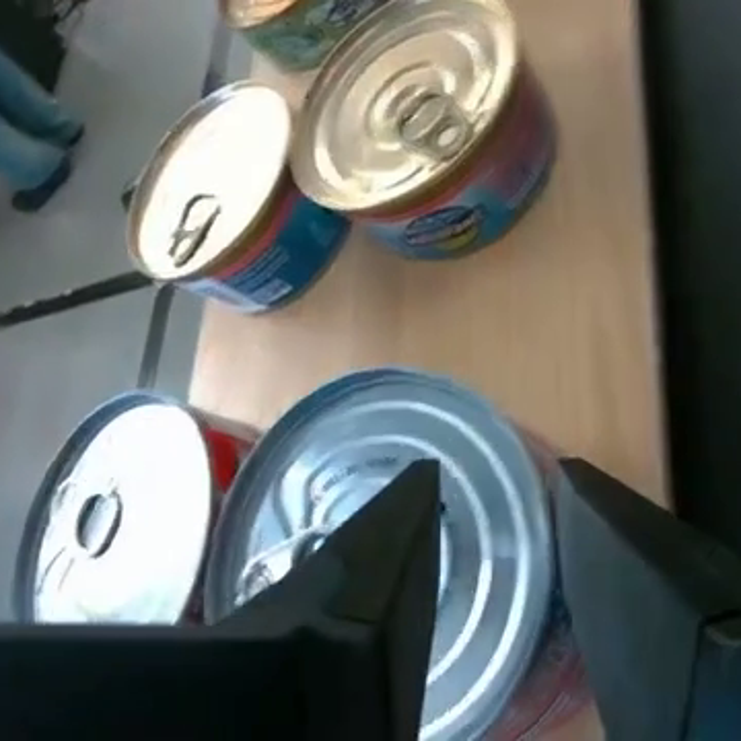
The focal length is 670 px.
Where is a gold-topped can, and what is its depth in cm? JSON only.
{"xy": [425, 130], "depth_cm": 19.4}
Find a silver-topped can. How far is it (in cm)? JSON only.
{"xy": [140, 472], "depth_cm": 17.3}
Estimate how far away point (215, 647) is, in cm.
3.4
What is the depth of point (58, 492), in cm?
18.9
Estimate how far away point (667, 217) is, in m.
0.241
